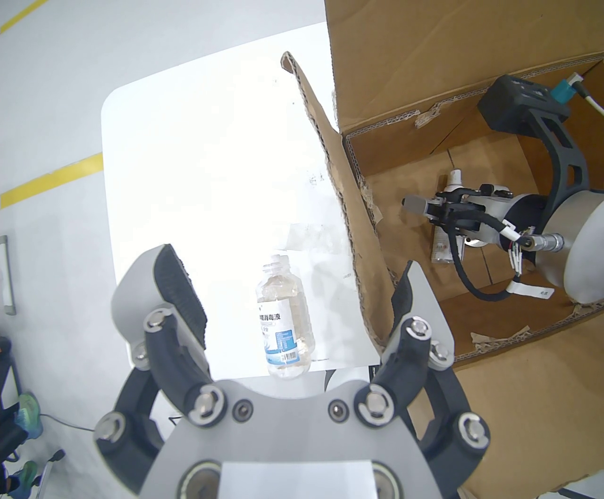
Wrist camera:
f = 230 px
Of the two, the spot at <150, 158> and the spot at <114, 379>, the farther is the spot at <114, 379>.
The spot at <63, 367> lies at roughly 1132 millimetres from the camera.
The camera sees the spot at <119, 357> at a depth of 1090 millimetres.
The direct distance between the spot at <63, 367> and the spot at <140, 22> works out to 1941 millimetres.
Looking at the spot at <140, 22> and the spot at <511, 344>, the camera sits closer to the spot at <511, 344>.
